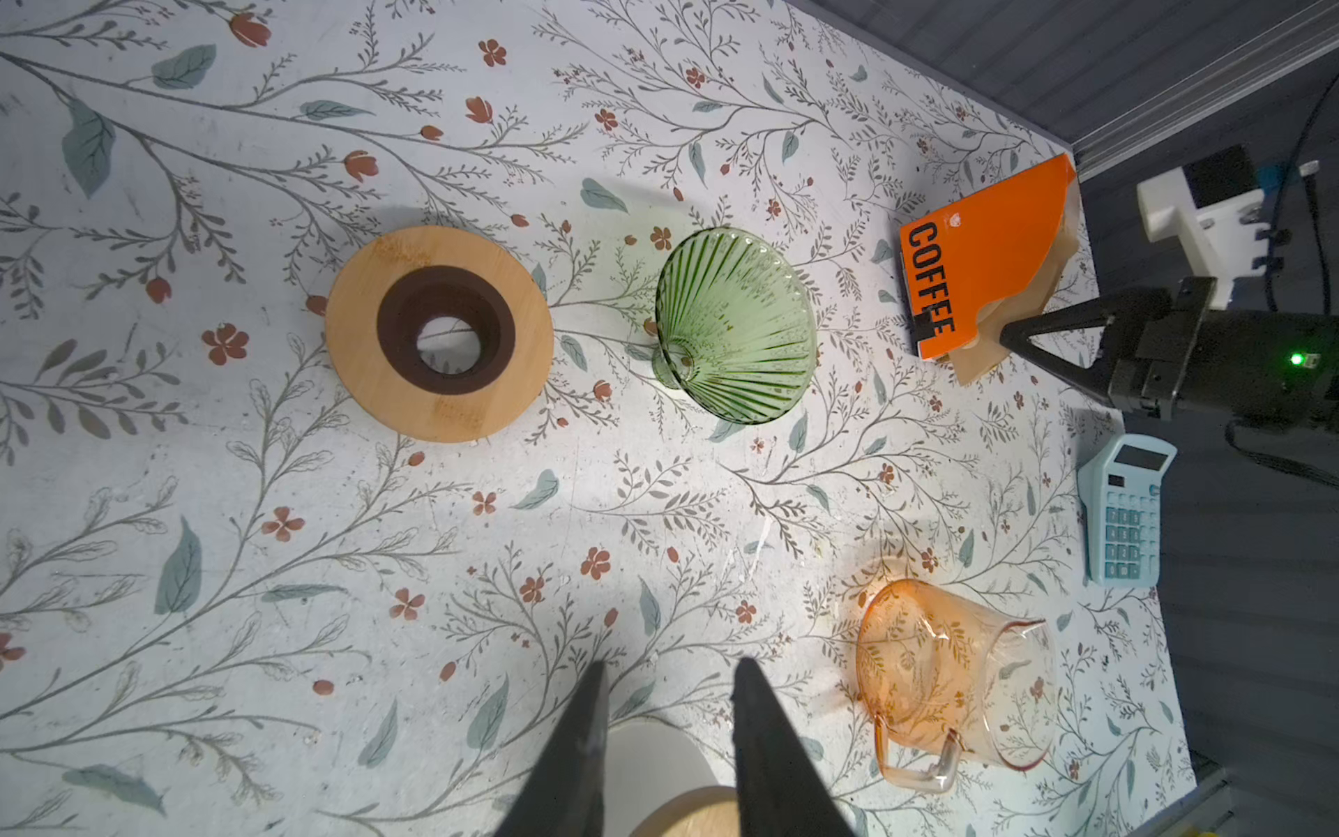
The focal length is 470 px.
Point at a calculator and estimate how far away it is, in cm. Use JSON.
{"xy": [1127, 522], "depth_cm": 48.5}
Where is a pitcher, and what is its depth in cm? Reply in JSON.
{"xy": [949, 674], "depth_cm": 30.3}
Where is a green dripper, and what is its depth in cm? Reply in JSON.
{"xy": [736, 326], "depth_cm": 28.1}
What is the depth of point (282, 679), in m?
0.201
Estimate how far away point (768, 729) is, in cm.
7.4
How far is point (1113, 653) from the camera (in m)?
0.473
